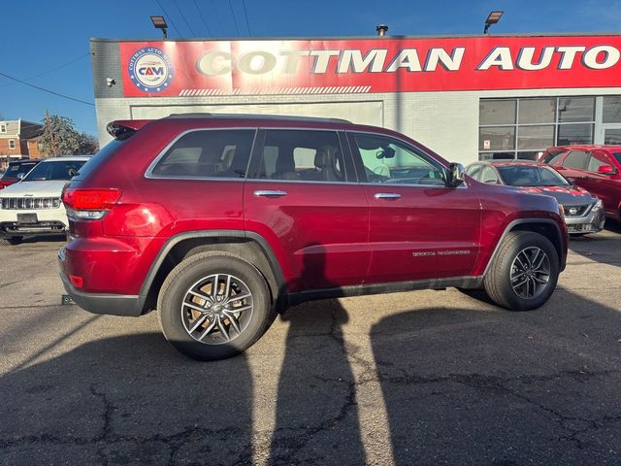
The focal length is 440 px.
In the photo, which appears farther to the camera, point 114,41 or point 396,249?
point 114,41

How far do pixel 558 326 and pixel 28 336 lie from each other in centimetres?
490

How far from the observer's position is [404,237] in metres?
3.91

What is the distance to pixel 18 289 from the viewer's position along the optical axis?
568cm

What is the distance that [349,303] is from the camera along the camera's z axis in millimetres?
4844

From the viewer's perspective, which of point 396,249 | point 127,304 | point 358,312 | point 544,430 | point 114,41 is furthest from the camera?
point 114,41

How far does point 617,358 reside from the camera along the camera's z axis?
3.41 meters

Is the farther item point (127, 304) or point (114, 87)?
point (114, 87)

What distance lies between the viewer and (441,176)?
4133 mm

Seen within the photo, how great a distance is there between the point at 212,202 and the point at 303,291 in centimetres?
106

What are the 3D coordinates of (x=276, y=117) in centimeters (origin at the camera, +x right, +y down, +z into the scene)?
(-30, -101, 388)

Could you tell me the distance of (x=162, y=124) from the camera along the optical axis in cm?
350

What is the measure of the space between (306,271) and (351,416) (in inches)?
50.4

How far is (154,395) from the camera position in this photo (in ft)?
9.77

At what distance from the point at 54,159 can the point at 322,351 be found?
862 cm

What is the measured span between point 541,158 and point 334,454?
36.5 ft

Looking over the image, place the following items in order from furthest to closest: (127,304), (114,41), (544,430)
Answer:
(114,41) > (127,304) > (544,430)

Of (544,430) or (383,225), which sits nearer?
(544,430)

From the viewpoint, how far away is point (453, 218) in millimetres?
4051

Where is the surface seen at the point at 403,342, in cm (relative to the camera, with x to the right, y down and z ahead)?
(80, 94, 379)

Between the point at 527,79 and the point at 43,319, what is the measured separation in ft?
50.3

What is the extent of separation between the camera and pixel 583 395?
9.46 feet

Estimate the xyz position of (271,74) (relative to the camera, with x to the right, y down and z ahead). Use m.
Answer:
(-1.26, -5.07, 14.09)
